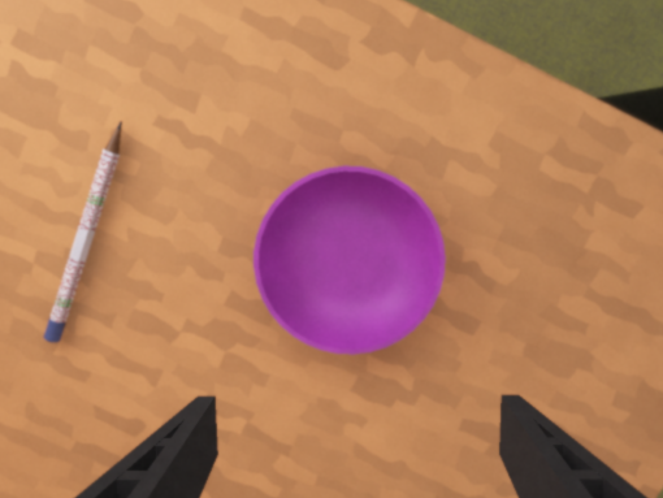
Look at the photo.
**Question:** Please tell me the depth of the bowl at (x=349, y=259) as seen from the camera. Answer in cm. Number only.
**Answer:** 39.8

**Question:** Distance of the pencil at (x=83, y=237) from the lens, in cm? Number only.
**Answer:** 39.7

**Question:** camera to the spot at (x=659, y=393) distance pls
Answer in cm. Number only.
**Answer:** 40.9

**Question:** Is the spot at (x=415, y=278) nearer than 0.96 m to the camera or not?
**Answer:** Yes.

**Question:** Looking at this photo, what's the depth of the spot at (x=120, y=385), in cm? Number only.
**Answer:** 42.3

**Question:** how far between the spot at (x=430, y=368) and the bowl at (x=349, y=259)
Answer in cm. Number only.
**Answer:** 9.2

